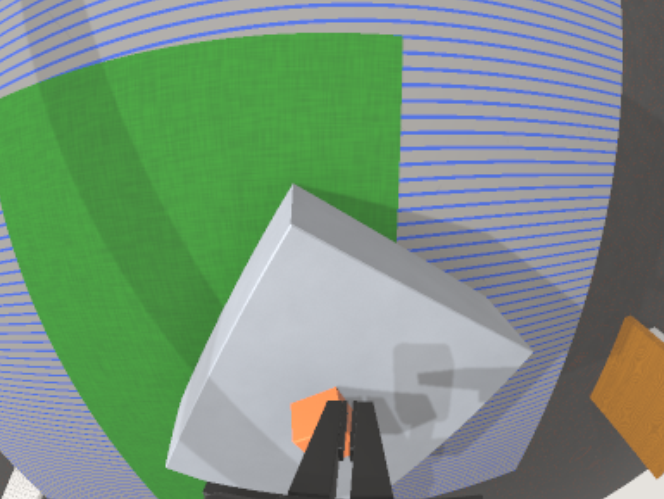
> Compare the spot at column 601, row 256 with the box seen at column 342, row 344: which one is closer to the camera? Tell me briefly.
Should be the box seen at column 342, row 344.
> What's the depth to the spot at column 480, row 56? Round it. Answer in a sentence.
It's about 18 centimetres away.
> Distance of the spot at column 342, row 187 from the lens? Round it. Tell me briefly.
Somewhere near 21 centimetres.
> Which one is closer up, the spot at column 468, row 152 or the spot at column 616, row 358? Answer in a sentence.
The spot at column 468, row 152 sits closer.
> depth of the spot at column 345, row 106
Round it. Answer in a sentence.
The depth is 19 centimetres.
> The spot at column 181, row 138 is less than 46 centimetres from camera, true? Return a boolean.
True
